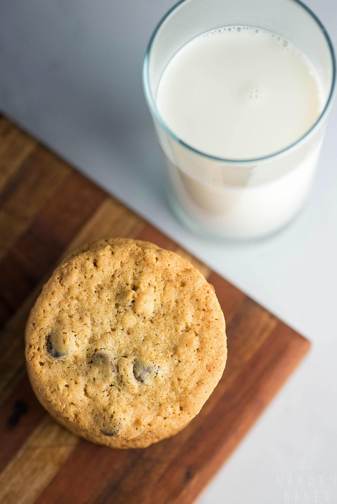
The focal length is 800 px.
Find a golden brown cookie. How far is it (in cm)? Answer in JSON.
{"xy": [126, 342], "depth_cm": 31.1}
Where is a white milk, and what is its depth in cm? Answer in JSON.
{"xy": [239, 126], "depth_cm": 32.4}
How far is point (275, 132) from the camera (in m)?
0.32
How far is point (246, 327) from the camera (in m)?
0.38
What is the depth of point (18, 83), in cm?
42.3
